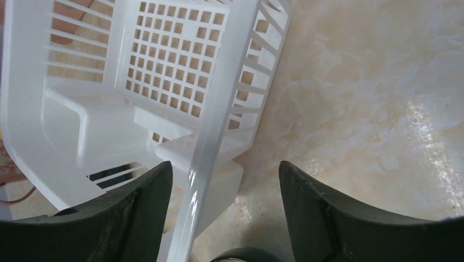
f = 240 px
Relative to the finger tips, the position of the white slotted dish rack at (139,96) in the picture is higher.
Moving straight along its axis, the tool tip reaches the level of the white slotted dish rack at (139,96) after 7.9 inches.
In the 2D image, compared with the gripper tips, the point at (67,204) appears lower.
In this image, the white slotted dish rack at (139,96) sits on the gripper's left.
